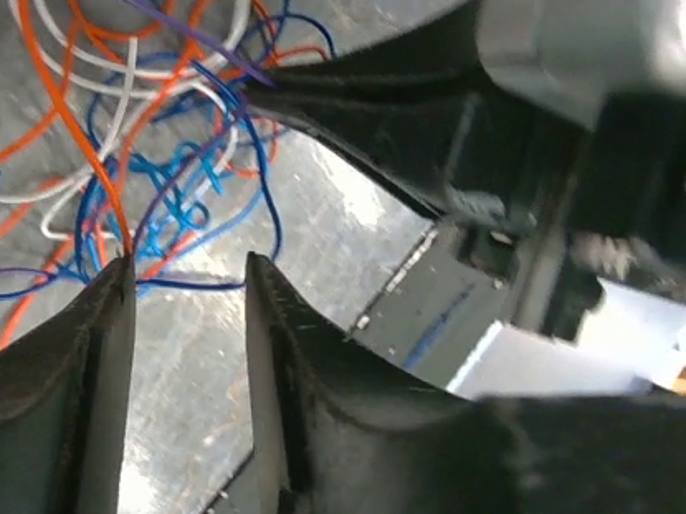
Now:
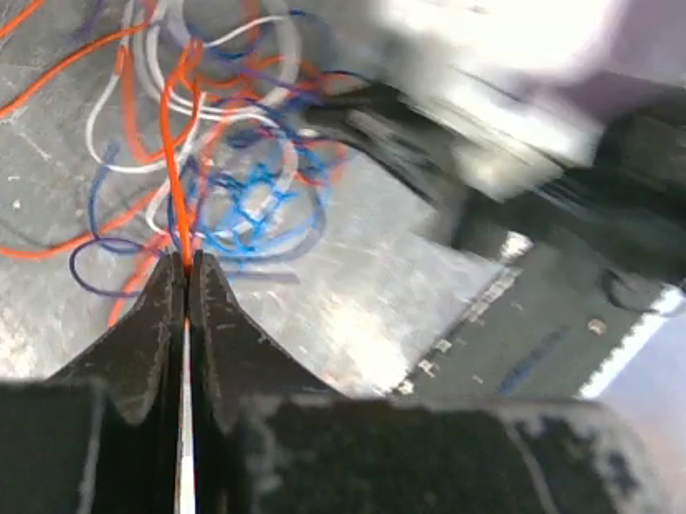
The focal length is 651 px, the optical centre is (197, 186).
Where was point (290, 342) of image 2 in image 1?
[210, 347]
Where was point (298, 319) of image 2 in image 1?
[216, 318]
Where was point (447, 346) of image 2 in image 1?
[365, 321]
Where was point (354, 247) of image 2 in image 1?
[283, 228]
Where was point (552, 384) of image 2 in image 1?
[454, 341]
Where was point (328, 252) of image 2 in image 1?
[255, 238]
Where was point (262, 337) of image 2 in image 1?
on the gripper
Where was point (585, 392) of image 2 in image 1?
[479, 343]
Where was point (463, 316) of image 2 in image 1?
[384, 287]
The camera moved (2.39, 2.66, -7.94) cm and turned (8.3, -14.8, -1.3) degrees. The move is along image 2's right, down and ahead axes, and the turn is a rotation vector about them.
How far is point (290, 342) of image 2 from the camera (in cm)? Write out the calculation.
Same point in image 1: (210, 347)
Lens distortion: small
With the camera's turn undone = (210, 347) rotated by (-8.3, 14.8, 1.3) degrees = (383, 463)
Parallax in y = 463 - 342 = 121 px
Pixels from centre = 463 - 186 = 277 px
Depth = (focal length * move down - pixels from centre * move ahead) / parallax = (651 * 2.66 - 277 * (-7.94)) / 121 = (1731.66 - (-2199.38)) / 121 = 3931.04 / 121 = 32.5 cm
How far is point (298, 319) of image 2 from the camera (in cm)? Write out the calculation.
Same point in image 1: (216, 318)
Lens distortion: small
With the camera's turn undone = (216, 318) rotated by (-8.3, 14.8, 1.3) degrees = (390, 431)
Parallax in y = 431 - 319 = 112 px
Pixels from centre = 431 - 186 = 245 px
Depth = (focal length * move down - pixels from centre * move ahead) / parallax = (651 * 2.66 - 245 * (-7.94)) / 112 = (1731.66 - (-1945.3)) / 112 = 3676.96 / 112 = 32.8 cm
